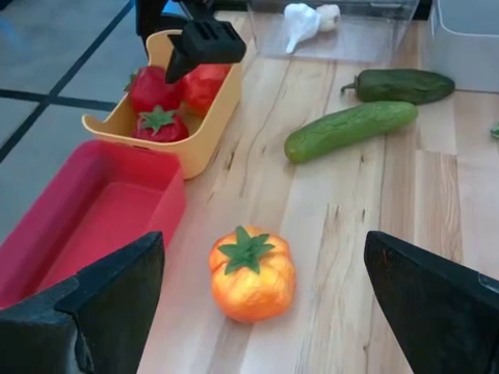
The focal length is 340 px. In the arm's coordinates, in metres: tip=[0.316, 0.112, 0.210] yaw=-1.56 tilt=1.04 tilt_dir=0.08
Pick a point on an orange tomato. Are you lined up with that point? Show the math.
Orange tomato: at (252, 275)
Going straight down, the gripper lands: below the picture
Error right in the picture ≈ -0.012 m
Error up in the picture ≈ 0.060 m
Picture right, in the arm's axes = (cos(yaw), sin(yaw)) = (cos(-1.56), sin(-1.56)) = (0.011, -1.000)
Picture up, in the arm's axes = (-sin(yaw), cos(yaw)) = (1.000, 0.011)
Move = error right × picture right + error up × picture up = -0.012 × (0.011, -1.000) + 0.060 × (1.000, 0.011) = (0.060, 0.013) m
Goal = tip + move = (0.316, 0.112) + (0.060, 0.013) = (0.376, 0.125) m
Length of the move = √(0.060² + 0.013²) = 0.061 m
Lined up (within 0.02 m)? 0.061 ≥ 0.02, so no
